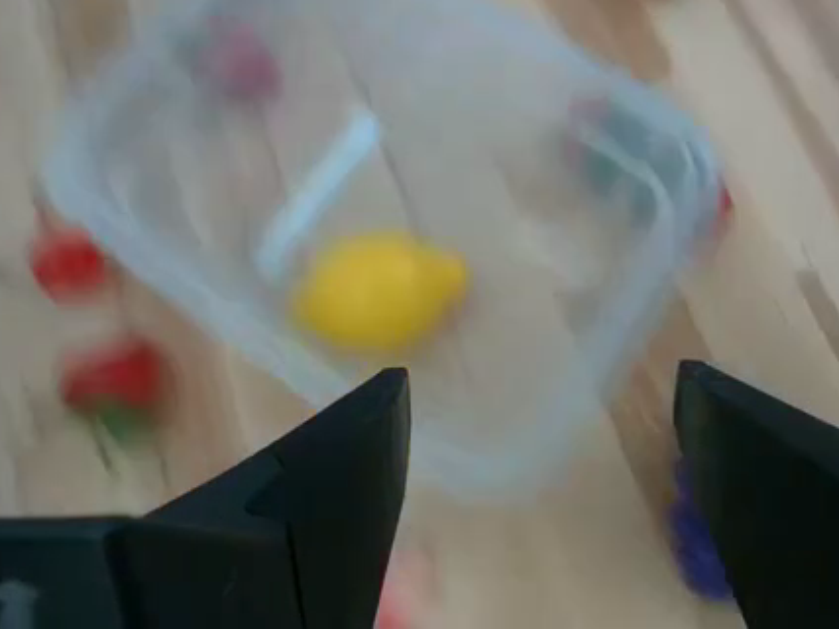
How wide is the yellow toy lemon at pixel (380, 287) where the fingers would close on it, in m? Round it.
For the yellow toy lemon at pixel (380, 287), the width is 0.05 m.

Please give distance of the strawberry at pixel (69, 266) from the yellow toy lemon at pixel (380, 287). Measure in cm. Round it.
Between the strawberry at pixel (69, 266) and the yellow toy lemon at pixel (380, 287), the distance is 13 cm.

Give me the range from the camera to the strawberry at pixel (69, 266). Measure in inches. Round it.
From the viewpoint of this photo, the strawberry at pixel (69, 266) is 10 in away.

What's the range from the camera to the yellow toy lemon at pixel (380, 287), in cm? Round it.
The camera sees the yellow toy lemon at pixel (380, 287) at a depth of 22 cm.

